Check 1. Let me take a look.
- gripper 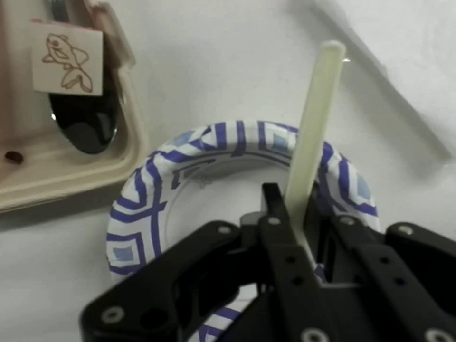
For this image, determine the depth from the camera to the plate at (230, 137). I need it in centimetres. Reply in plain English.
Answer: The range from the camera to the plate at (230, 137) is 16.8 centimeters.
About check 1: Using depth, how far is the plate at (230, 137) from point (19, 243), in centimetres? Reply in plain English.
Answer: Measured point to point, the plate at (230, 137) and point (19, 243) are 16.5 centimeters apart.
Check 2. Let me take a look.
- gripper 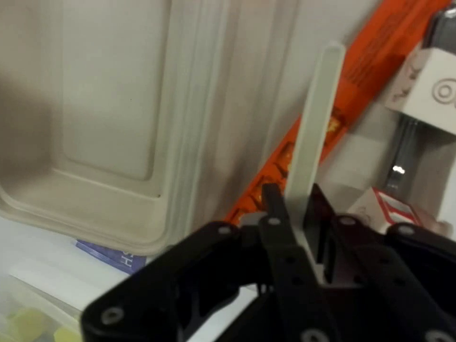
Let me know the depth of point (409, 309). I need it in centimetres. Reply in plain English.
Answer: Seen from the camera, point (409, 309) lies at a depth of 7.7 centimeters.
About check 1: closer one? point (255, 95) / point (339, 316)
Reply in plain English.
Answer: Out of point (255, 95) and point (339, 316), closest to the camera is point (339, 316).
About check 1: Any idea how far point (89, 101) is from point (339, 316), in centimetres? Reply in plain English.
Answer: As the crow flies, point (89, 101) to point (339, 316) is 15.2 centimeters.
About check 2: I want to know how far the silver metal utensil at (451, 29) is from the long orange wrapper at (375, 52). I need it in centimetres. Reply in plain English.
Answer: The silver metal utensil at (451, 29) and the long orange wrapper at (375, 52) are 3.5 centimeters apart.
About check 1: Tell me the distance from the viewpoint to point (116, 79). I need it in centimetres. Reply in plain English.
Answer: Point (116, 79) is at a depth of 17.8 centimeters.
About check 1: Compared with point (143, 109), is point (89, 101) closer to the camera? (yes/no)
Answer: Yes.
